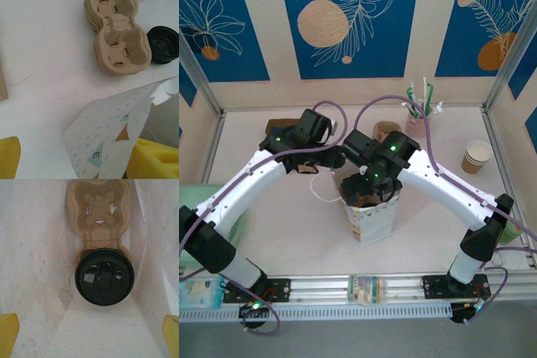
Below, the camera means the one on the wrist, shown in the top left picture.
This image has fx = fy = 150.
Aiming the end effector at the loose black lid at column 165, row 44 requires, in the camera image, a move up.
Moving straight along its axis, the tool tip reaches the level of the loose black lid at column 165, row 44 after 30cm.
The lateral shift required before the jaws line up with the loose black lid at column 165, row 44 is 24cm to the right.
